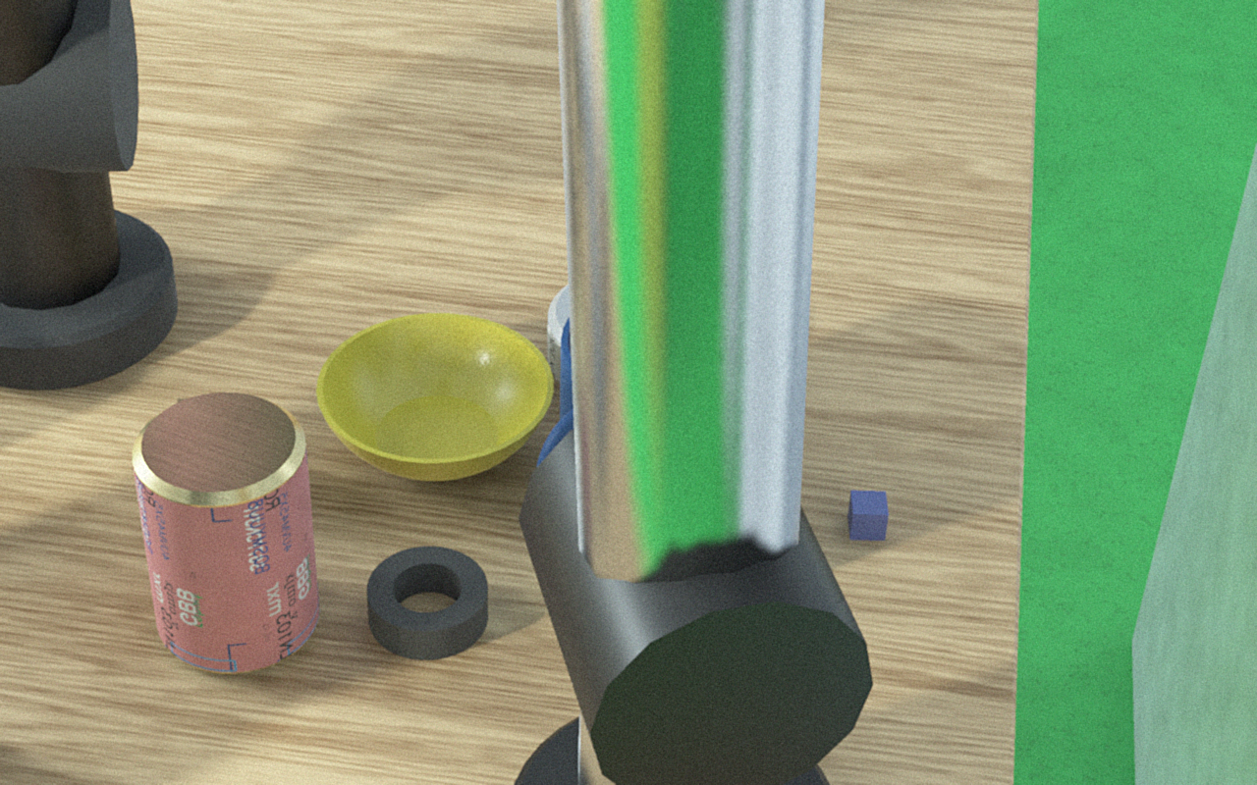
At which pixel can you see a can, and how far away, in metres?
(228, 531), 0.937 metres

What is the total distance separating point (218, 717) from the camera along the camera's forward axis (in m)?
0.977

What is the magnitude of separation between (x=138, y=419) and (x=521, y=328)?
0.688 feet

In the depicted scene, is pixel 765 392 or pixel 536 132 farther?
pixel 536 132

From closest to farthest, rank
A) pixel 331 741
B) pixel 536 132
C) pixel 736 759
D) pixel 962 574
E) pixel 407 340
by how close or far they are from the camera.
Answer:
1. pixel 736 759
2. pixel 331 741
3. pixel 962 574
4. pixel 407 340
5. pixel 536 132

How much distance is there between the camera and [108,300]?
1.149m

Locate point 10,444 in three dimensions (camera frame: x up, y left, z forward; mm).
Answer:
(-26, 310, 1113)

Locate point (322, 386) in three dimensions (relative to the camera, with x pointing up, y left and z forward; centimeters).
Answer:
(0.3, 15.2, 109.8)

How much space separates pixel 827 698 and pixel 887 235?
20.99 inches

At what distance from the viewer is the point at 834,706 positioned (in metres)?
0.792

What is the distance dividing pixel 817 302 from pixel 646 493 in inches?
19.88

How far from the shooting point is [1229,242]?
2647 millimetres

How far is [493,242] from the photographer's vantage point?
4.129 ft

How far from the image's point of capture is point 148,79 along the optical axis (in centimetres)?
138.1

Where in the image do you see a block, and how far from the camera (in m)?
(867, 515), 1.067 m

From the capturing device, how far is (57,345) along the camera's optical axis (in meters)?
1.125

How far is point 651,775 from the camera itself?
2.591 feet

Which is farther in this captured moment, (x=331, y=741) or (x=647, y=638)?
(x=331, y=741)

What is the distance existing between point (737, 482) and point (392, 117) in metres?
0.680
